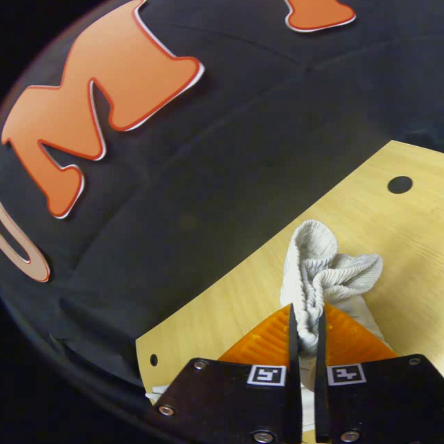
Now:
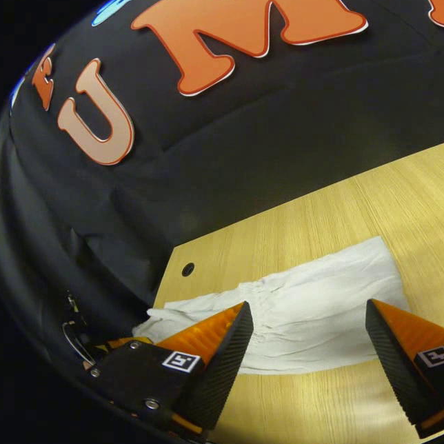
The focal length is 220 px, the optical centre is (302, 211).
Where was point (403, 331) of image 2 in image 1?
on the gripper
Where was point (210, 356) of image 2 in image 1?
on the gripper
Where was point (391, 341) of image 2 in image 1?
on the gripper
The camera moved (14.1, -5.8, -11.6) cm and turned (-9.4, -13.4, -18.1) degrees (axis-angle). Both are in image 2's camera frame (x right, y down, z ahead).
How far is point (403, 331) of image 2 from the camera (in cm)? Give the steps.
Match in image 1: it moves with the camera, so can't triangulate
Depth by eye: about 9.4 cm
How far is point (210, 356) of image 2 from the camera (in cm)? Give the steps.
Match in image 1: it moves with the camera, so can't triangulate
Depth by eye: about 7.6 cm
